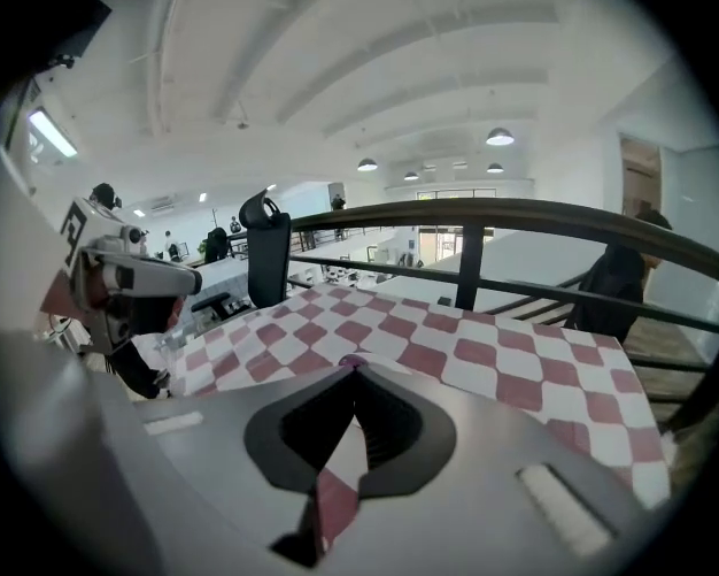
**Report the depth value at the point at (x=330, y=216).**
Its depth is about 71.2 centimeters.

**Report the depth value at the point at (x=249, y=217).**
Its depth is about 79.5 centimeters.

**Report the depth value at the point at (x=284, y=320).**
Its depth is about 49.6 centimeters.

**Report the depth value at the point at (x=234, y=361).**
Its depth is about 33.8 centimeters.

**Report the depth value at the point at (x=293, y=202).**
Its depth is about 506.3 centimeters.

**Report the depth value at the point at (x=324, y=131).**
Its depth is about 364.4 centimeters.

